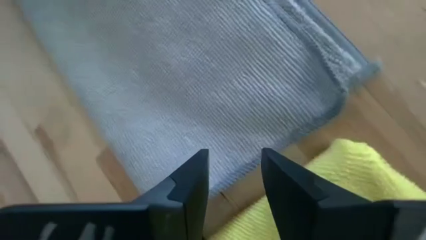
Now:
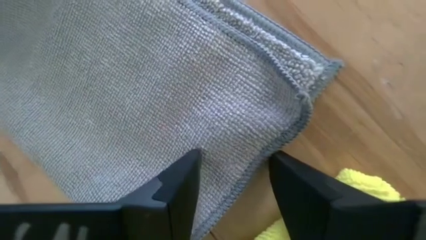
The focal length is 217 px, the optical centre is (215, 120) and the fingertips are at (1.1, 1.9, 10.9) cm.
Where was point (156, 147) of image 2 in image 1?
[191, 108]
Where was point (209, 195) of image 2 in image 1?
[231, 158]
